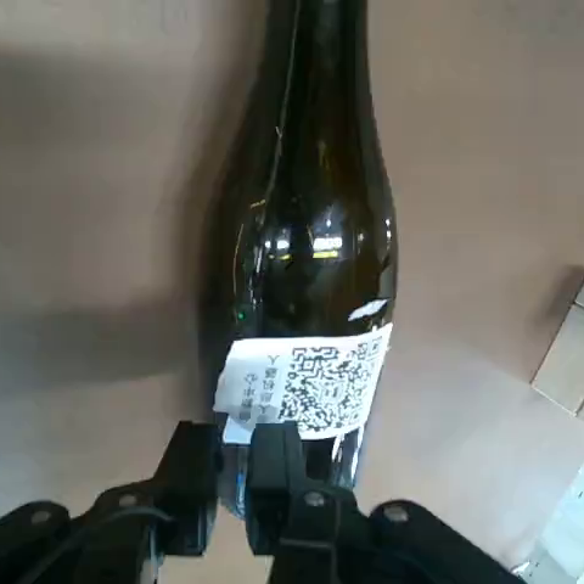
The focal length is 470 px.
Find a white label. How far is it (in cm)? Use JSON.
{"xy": [315, 382], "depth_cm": 18.0}
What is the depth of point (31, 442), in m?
0.229
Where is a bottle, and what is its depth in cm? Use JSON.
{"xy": [302, 264], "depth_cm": 16.6}
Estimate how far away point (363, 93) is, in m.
0.162
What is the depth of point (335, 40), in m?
0.152
